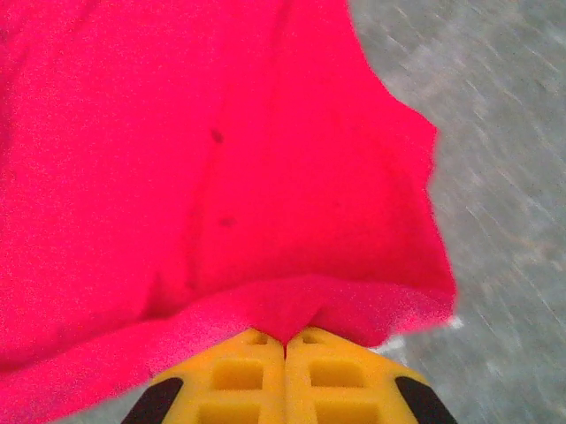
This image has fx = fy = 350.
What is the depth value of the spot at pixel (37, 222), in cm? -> around 25.4 cm
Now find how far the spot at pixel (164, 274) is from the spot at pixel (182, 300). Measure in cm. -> around 2.3 cm
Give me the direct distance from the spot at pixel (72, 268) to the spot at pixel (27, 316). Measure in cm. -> around 4.7 cm
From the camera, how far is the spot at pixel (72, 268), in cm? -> around 25.1 cm
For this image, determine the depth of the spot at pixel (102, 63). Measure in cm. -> around 25.0 cm
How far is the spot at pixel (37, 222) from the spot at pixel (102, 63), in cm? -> around 12.7 cm
